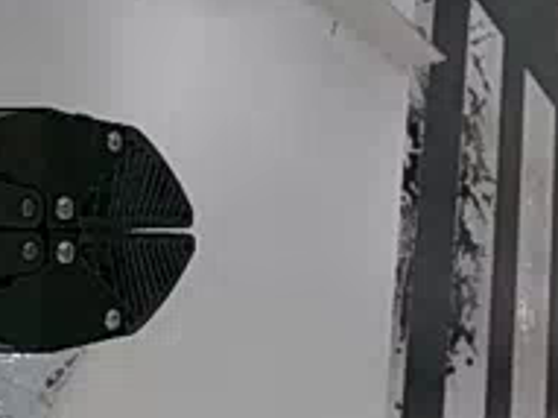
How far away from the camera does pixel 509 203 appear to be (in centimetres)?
298.1

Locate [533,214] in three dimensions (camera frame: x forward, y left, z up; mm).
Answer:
(3238, -1360, -29)

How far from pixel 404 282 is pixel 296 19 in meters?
1.71

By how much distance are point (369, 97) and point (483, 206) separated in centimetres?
225.2

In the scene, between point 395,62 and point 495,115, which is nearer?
point 395,62

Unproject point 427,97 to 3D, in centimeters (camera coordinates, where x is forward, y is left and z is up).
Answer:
(234.5, -56.2, 41.9)

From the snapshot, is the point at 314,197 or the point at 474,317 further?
the point at 474,317

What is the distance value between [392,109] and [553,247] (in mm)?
3221

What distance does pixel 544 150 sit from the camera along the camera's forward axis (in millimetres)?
3444

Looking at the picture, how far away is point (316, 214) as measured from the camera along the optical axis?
54.1cm

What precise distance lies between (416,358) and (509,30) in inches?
72.41

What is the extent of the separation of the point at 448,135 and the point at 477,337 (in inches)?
34.06

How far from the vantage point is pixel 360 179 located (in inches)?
23.51

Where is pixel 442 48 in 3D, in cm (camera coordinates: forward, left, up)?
(247.2, -65.2, 64.2)

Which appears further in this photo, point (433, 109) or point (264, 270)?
point (433, 109)

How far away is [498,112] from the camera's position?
289.6 cm

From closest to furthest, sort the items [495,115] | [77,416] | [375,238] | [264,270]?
[77,416] < [264,270] < [375,238] < [495,115]

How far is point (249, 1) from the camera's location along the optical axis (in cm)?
49.7

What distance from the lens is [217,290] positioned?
451mm

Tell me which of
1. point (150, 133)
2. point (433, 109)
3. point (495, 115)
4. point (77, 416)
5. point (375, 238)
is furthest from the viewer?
point (495, 115)

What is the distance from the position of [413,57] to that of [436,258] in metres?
1.77

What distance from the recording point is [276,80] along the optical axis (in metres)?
0.52

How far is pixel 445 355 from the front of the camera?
235.3 cm
